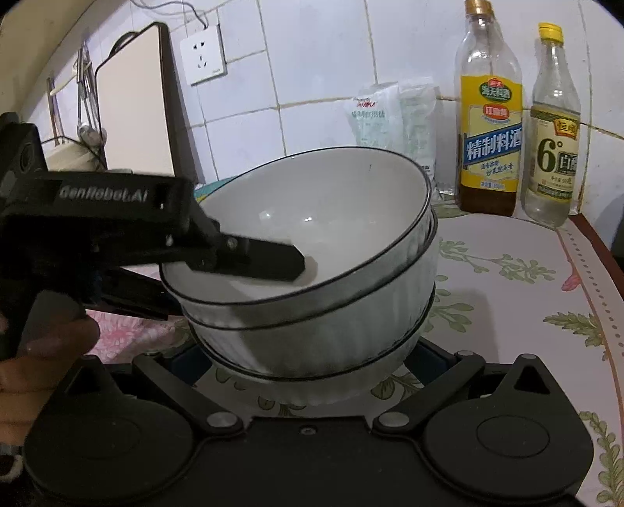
the camera and the cutting board seen at (x=132, y=105) less than 0.3 m apart? Yes or no?

no

I need to know: is pixel (x=345, y=287) nearer the camera than pixel (x=541, y=169) is? Yes or no?

yes

How far is pixel (x=385, y=176) from where the picture was taken?

0.126 m

how far away is pixel (x=495, y=274) from the cutting board seen at (x=132, y=105)

0.645 m

Work out how far pixel (x=399, y=269) is from pixel (x=345, y=287).

0.017 m

